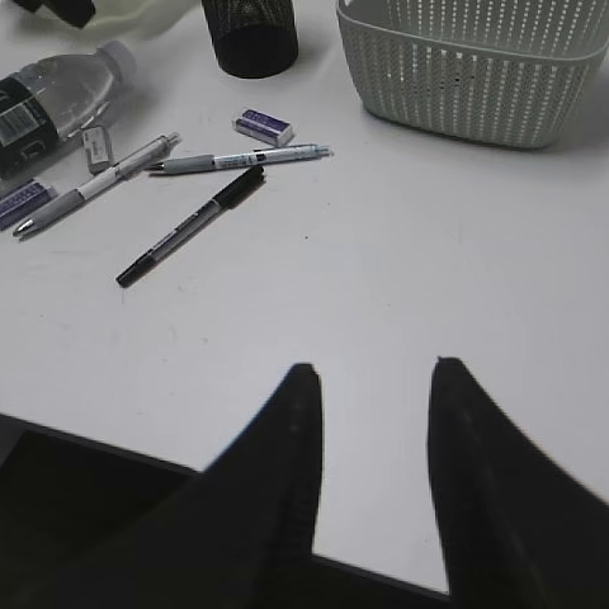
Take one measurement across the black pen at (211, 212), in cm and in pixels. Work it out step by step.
Physical size ≈ 13.4 cm
Edges: (119, 283), (263, 172)
Apparent size = √((263 − 119)² + (283 − 172)²) = 182 px
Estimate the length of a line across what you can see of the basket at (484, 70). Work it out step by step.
Physical size ≈ 18.3 cm
Edges: (352, 74), (594, 74)
Apparent size = 594 − 352 = 242 px
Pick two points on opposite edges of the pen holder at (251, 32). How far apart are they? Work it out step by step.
Physical size ≈ 7.3 cm
Edges: (212, 39), (296, 39)
Apparent size = 296 − 212 = 84 px
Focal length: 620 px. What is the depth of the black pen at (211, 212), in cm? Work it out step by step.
Distance = focal length × physical size ÷ apparent size = 620 × 13.4 ÷ 182 = 45.6 cm
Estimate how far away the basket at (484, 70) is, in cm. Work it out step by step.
Distance = focal length × physical size ÷ apparent size = 620 × 18.3 ÷ 242 = 46.9 cm
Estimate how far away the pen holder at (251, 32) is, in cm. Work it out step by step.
Distance = focal length × physical size ÷ apparent size = 620 × 7.3 ÷ 84 = 53.9 cm
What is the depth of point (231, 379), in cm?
37.9
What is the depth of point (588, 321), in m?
0.395
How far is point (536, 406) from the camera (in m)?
0.361
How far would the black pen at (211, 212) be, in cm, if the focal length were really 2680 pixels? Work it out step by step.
Distance = focal length × physical size ÷ apparent size = 2680 × 13.4 ÷ 182 = 197.3 cm
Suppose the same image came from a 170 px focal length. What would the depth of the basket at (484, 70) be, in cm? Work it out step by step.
Distance = focal length × physical size ÷ apparent size = 170 × 18.3 ÷ 242 = 12.9 cm
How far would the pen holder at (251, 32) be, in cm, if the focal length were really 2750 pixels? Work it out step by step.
Distance = focal length × physical size ÷ apparent size = 2750 × 7.3 ÷ 84 = 239.0 cm
